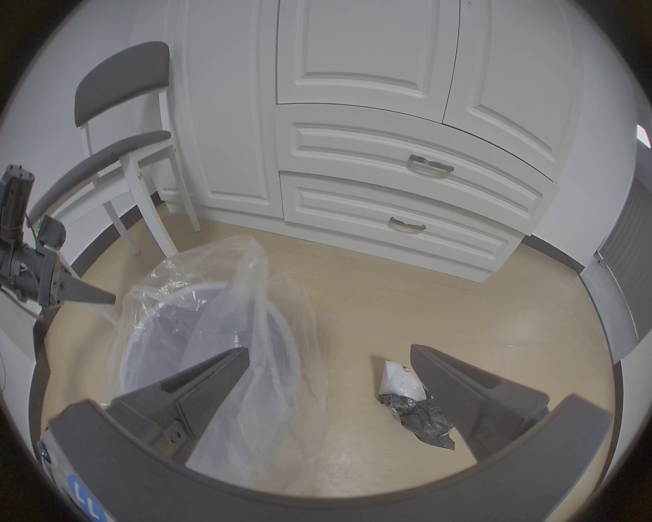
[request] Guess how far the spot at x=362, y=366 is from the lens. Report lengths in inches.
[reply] 14 inches
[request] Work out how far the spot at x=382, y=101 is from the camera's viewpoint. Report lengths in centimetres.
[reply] 29 centimetres
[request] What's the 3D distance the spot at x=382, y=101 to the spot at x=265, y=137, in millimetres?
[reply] 315 millimetres
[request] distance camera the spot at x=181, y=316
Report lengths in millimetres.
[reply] 192 millimetres
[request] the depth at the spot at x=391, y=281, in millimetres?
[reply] 543 millimetres
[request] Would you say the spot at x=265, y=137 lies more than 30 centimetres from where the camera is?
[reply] yes
